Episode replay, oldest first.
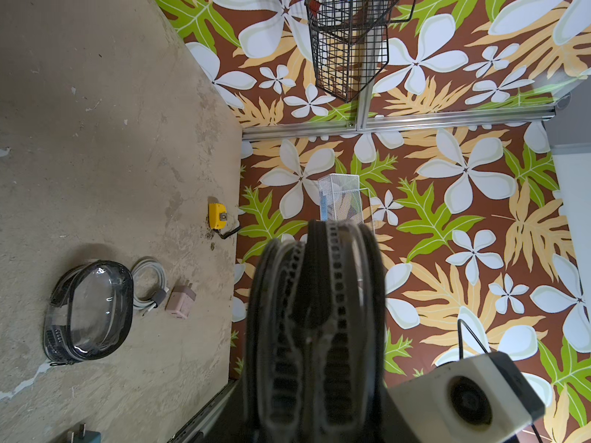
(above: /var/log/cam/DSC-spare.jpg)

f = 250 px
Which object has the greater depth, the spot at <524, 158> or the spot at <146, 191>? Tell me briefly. I'd go with the spot at <524, 158>.
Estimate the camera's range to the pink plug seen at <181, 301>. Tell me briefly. It's 45.4 cm away.
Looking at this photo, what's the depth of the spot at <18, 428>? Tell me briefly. It's roughly 25.1 cm from the lens.
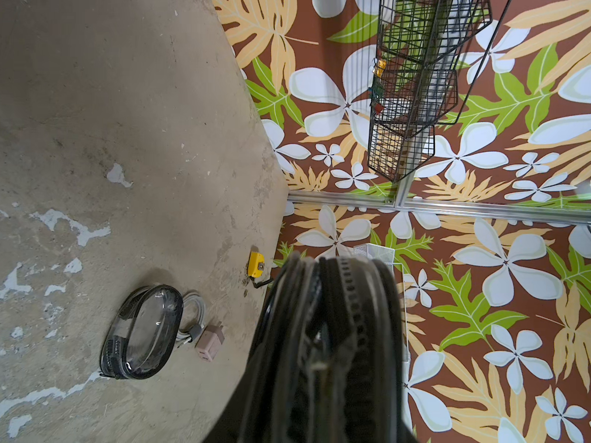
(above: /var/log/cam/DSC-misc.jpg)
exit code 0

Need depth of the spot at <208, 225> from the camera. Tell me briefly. The depth is 45.9 cm.
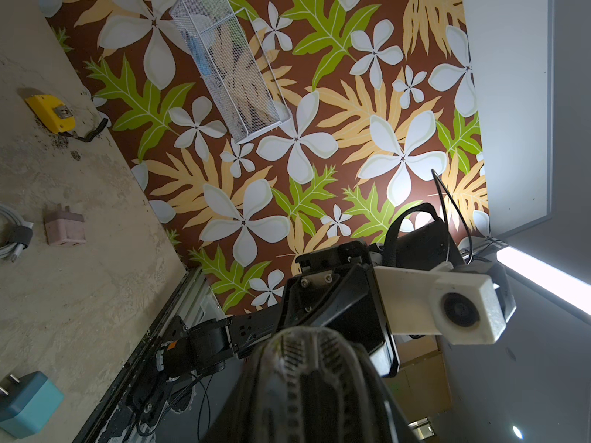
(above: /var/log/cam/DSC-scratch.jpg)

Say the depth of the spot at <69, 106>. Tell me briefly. 51.2 cm or so.
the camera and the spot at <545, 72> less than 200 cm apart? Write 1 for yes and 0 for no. 1
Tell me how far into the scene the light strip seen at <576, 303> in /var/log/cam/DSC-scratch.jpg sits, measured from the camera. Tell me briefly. Somewhere near 52.2 cm.
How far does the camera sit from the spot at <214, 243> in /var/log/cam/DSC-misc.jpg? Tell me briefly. 48.0 cm or so.
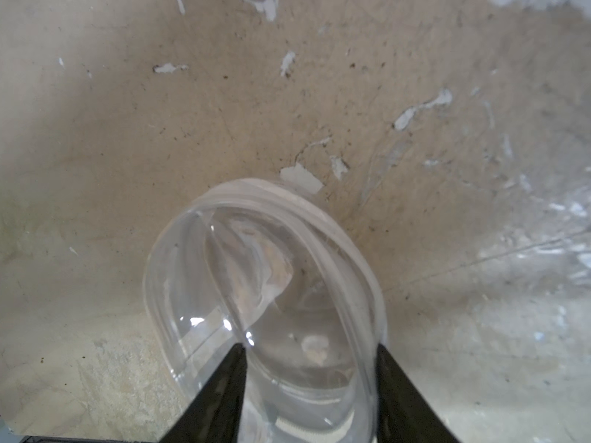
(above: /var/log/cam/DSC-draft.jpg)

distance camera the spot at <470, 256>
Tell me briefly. About 8.2 cm.
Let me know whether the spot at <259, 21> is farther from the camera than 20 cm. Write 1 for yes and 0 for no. 0
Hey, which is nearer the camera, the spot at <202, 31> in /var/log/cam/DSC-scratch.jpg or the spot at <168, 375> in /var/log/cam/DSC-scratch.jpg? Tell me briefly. The spot at <168, 375> in /var/log/cam/DSC-scratch.jpg, by the look of it.
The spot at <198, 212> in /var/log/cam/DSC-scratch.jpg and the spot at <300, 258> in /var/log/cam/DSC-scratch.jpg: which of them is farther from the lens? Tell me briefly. It would be the spot at <198, 212> in /var/log/cam/DSC-scratch.jpg.
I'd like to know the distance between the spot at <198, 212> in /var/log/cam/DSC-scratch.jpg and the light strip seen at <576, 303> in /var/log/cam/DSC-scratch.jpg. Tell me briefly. Just about 95.1 cm.
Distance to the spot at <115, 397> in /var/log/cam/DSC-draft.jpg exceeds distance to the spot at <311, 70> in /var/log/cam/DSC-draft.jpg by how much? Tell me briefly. Just about 11.2 cm.
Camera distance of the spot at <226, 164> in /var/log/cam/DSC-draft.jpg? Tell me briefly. Maybe 10.9 cm.
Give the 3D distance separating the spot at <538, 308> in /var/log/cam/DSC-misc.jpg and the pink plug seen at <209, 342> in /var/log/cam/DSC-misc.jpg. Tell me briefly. Approximately 83.0 cm.
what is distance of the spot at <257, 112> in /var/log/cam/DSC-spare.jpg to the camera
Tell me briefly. That's 76.8 cm.
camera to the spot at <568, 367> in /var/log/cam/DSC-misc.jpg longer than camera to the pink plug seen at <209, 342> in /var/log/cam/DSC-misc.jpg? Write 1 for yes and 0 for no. 1
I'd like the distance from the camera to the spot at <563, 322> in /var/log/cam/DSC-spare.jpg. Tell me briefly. About 60.7 cm from the camera.
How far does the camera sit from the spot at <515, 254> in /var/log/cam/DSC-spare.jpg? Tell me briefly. 65.6 cm or so.
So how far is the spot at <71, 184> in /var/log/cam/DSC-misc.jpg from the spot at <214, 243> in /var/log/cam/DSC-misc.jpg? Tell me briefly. Approximately 24.9 cm.
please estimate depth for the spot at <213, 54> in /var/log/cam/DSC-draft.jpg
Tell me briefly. I'd say 9.8 cm.
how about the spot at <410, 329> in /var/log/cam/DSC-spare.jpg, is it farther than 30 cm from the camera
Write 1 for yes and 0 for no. 1
